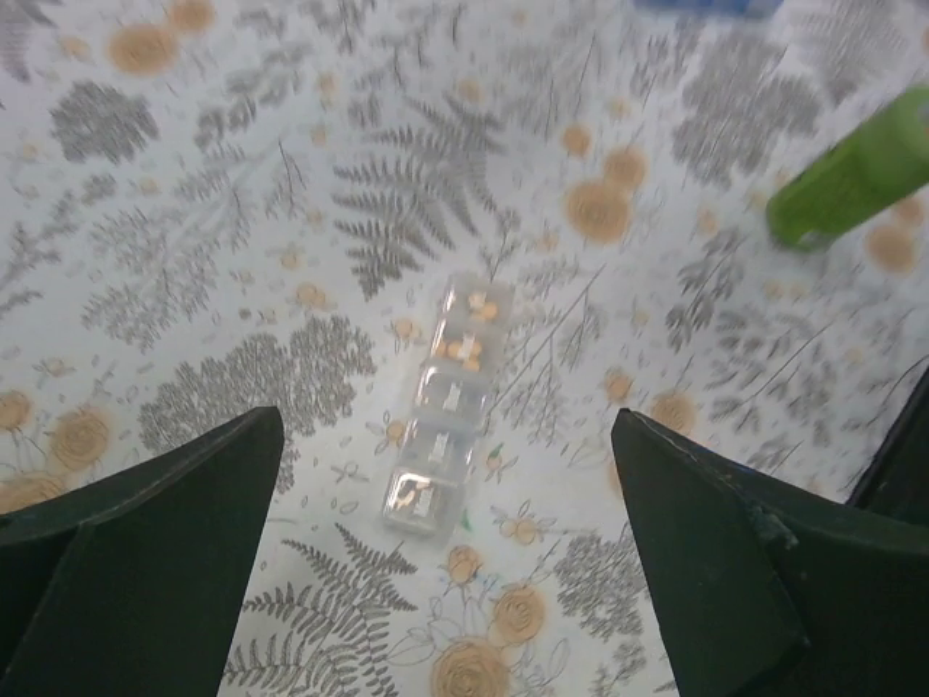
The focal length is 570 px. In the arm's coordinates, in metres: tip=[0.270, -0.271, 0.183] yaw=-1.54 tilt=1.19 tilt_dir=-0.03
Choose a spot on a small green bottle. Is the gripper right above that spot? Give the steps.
Small green bottle: at (878, 163)
Where the gripper would land: (406, 479)
Error right in the picture ≈ 0.248 m
Error up in the picture ≈ 0.166 m
Picture right, in the arm's axes = (cos(yaw), sin(yaw)) = (cos(-1.54), sin(-1.54)) = (0.031, -1.000)
Picture up, in the arm's axes = (-sin(yaw), cos(yaw)) = (1.000, 0.031)
Move = error right × picture right + error up × picture up = 0.248 × (0.031, -1.000) + 0.166 × (1.000, 0.031) = (0.174, -0.243) m
New position = tip + move = (0.270, -0.271) + (0.174, -0.243) = (0.444, -0.514) m
Distance to move = √(0.174² + (-0.243)²) = 0.299 m
Lined up (within 0.02 m)? 0.299 ≥ 0.02, so no
